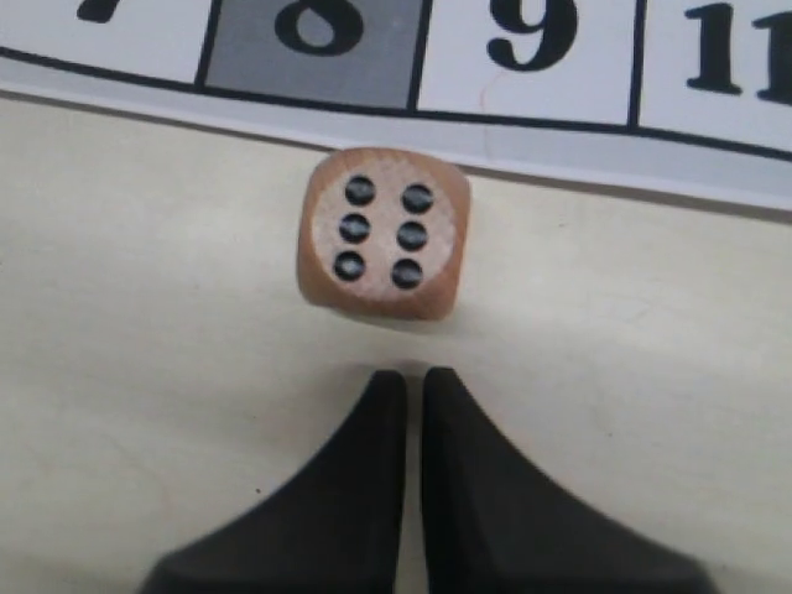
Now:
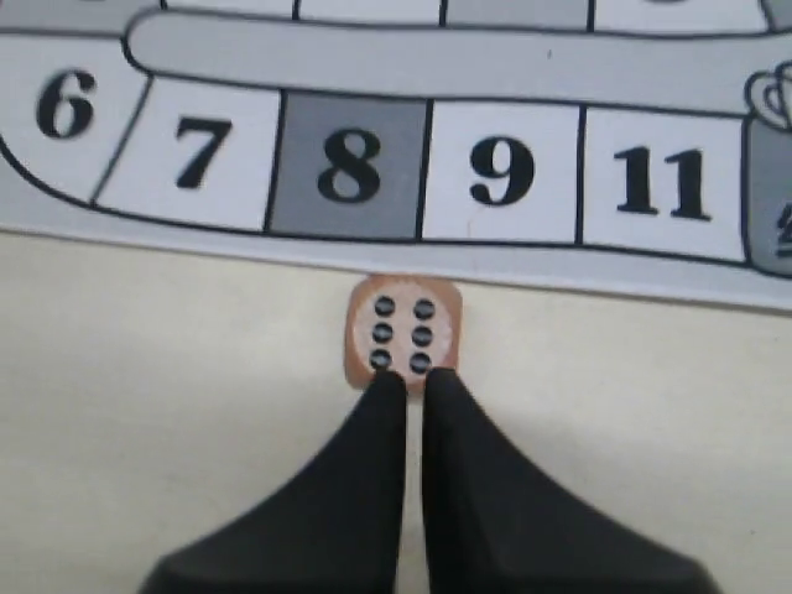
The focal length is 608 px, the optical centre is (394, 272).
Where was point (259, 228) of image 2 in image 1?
[190, 81]
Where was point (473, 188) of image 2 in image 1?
[491, 44]
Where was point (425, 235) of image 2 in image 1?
[421, 104]
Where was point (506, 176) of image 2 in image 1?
[538, 31]
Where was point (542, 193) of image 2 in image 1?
[586, 57]
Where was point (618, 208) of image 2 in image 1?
[687, 83]
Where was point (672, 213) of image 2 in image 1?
[759, 94]
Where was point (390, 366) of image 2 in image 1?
[363, 276]
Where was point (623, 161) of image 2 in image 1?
[696, 21]
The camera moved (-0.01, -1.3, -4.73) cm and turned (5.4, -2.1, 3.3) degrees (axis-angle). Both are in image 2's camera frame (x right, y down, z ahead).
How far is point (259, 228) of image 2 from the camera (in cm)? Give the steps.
Match in image 1: (190, 81)
Lens distortion: small
Corrected for the turn = (190, 81) rotated by (-5.4, 2.1, -3.3) degrees = (210, 155)
Parallax in y = 155 - 228 = -73 px
Pixels from centre = 155 - 272 = -117 px
Depth = (focal length · move down - pixels from centre · move ahead) / parallax = (608 · (-1.3) - (-117) · (-4.73)) / (-73) = (-790.4 - 553.41) / (-73) = -1343.81 / (-73) = 18.4 cm
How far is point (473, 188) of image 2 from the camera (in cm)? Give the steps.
Match in image 1: (491, 44)
Lens distortion: small
Corrected for the turn = (491, 44) rotated by (-5.4, 2.1, -3.3) degrees = (499, 100)
Parallax in y = 100 - 188 = -88 px
Pixels from centre = 100 - 272 = -172 px
Depth = (focal length · move down - pixels from centre · move ahead) / parallax = (608 · (-1.3) - (-172) · (-4.73)) / (-88) = (-790.4 - 813.56) / (-88) = -1603.96 / (-88) = 18.2 cm
